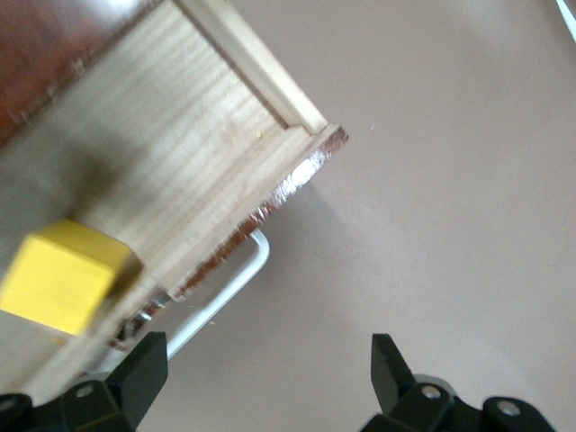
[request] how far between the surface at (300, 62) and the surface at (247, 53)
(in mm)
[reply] Estimated: 179 millimetres.
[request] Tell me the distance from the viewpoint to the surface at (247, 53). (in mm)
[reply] Roughly 209 millimetres from the viewpoint.
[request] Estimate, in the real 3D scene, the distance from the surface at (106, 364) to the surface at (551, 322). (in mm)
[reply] I get 593 millimetres.
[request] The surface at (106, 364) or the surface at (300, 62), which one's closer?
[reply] The surface at (106, 364) is in front.
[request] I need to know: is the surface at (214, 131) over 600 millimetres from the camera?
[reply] No
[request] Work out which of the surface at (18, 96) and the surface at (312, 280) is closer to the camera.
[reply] The surface at (18, 96), I think.
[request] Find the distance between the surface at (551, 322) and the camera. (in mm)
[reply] The surface at (551, 322) sits about 518 millimetres away.
